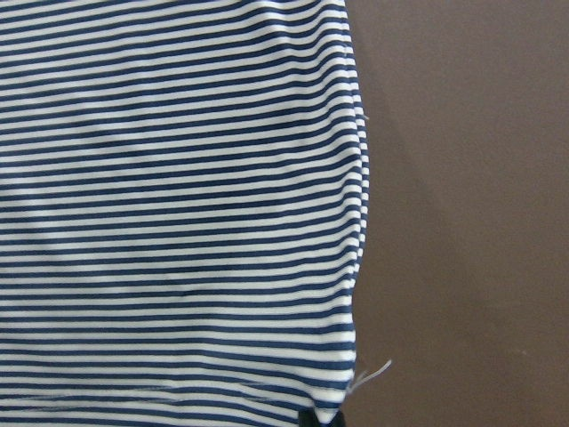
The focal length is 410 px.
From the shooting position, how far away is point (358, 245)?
19.4cm

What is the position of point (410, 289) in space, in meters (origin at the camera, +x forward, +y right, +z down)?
(0.203, 0.062, 0.038)

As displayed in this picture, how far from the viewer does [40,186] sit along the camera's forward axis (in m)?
0.22

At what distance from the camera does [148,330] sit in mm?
209

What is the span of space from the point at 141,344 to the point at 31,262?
0.08 m

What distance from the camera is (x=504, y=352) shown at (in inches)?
7.78

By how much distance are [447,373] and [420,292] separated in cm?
4.1

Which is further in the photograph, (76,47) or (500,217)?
(76,47)

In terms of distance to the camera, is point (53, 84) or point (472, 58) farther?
point (53, 84)

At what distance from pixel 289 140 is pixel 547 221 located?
130 millimetres

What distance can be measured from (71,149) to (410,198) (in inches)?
7.09

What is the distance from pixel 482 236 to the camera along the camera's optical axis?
0.20m

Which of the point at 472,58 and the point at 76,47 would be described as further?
the point at 76,47

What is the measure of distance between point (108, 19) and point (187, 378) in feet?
0.63

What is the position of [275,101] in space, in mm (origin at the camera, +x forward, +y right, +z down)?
(212, -5, -57)

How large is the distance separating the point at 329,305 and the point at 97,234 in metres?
0.13

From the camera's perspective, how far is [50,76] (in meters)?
0.23

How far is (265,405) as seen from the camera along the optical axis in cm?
18.3

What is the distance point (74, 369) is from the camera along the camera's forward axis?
21.1 centimetres

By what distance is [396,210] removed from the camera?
203 mm

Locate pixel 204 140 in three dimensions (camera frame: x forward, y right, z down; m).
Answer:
(0.213, -0.042, -0.037)
